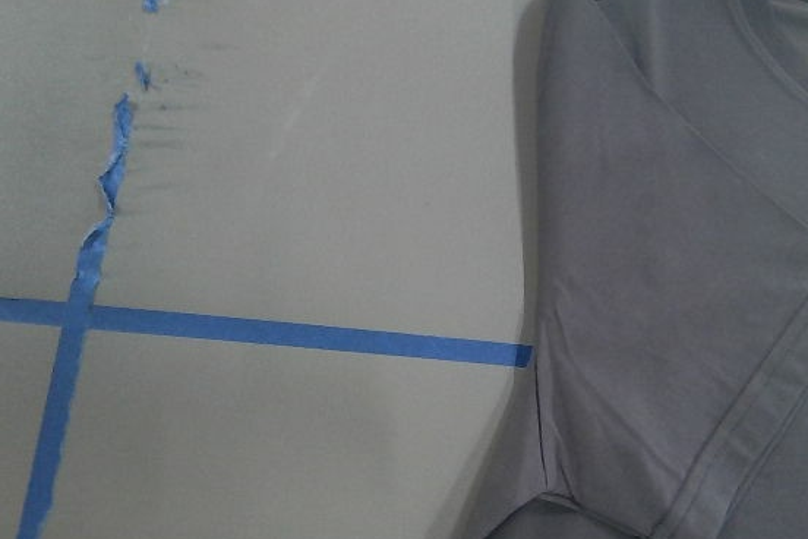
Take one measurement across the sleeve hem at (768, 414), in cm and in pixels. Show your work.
Physical span ≈ 2.5 cm
Edge pixels: (740, 395), (785, 425)
Span in pixels = √((785 − 740)² + (425 − 395)²) = 54 px
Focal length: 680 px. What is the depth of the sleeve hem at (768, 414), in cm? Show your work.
Depth = focal length × physical span / span in pixels = 680 × 2.5 / 54 = 31.5 cm
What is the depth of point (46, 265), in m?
0.274
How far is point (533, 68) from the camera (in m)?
0.332
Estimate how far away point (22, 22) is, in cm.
29.8
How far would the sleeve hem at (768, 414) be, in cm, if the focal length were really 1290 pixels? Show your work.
Depth = focal length × physical span / span in pixels = 1290 × 2.5 / 54 = 59.7 cm
